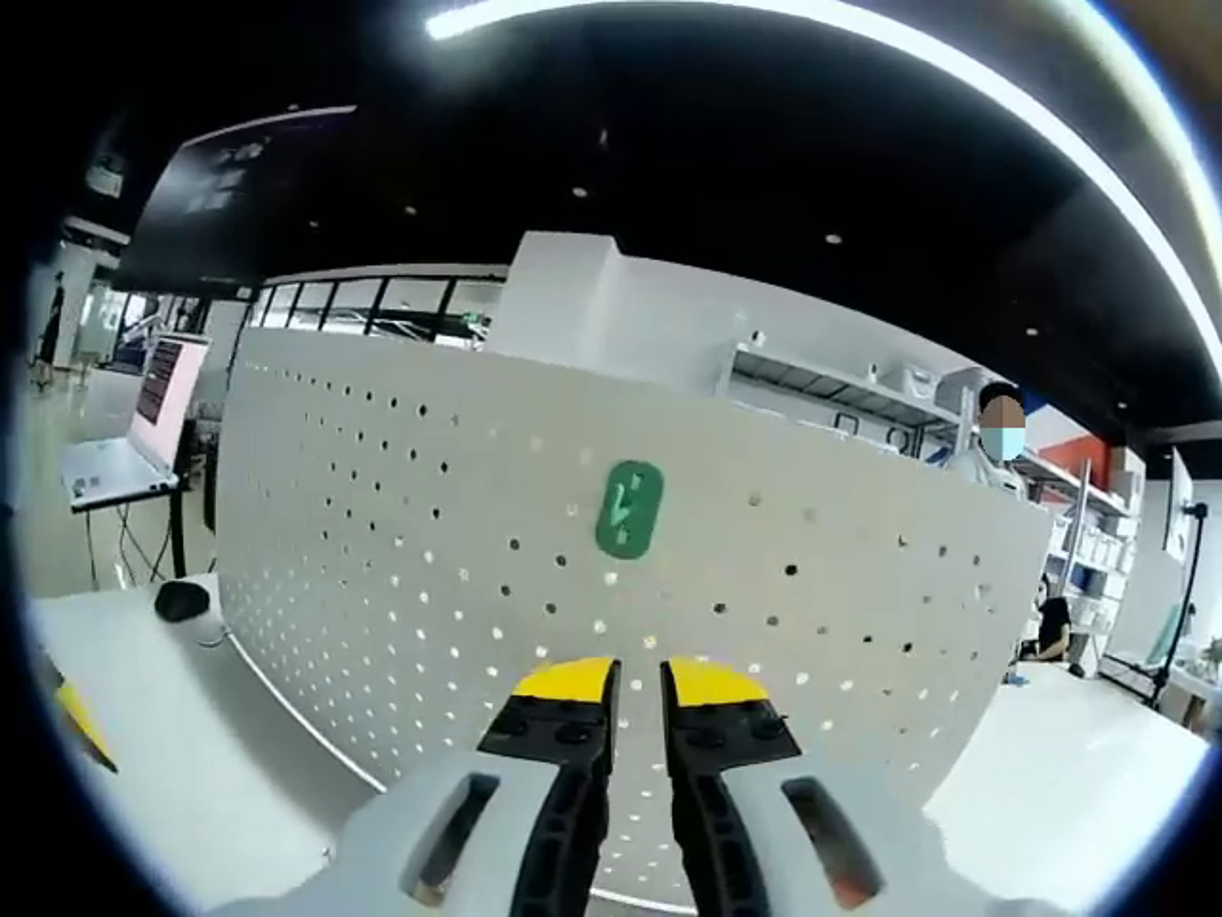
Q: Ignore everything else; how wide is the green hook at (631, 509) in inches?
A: 1.0 inches
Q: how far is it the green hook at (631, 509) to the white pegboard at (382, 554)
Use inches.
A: 6.2 inches
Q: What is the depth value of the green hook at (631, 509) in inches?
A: 7.0 inches
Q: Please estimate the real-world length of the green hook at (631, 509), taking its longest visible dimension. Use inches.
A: 1.7 inches
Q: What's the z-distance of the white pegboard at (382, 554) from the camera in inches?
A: 8.2 inches
